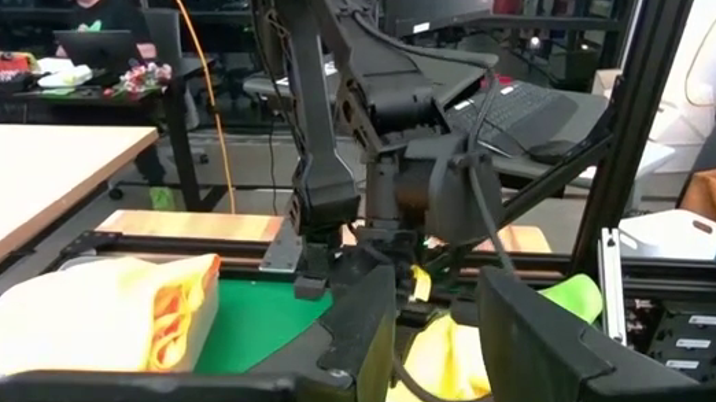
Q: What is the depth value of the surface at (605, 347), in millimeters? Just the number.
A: 63
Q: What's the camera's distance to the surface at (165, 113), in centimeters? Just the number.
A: 189.7
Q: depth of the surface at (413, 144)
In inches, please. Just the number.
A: 13.5
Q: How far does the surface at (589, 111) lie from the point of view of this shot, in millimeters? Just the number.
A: 1056
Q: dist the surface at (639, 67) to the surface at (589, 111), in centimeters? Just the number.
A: 68.5
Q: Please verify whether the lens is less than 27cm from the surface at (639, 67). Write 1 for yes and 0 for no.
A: 0
